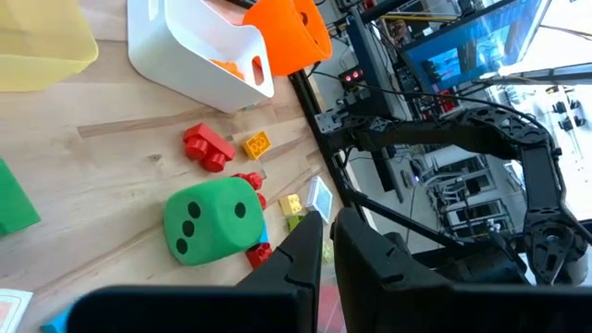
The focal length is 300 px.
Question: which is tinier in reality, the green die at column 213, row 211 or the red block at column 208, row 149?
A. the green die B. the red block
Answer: B

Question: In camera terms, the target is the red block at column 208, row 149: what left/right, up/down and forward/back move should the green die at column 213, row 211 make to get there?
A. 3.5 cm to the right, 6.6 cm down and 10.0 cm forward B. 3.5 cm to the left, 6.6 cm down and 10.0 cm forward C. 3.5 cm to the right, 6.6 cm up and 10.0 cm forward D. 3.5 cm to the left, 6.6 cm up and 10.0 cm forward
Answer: D

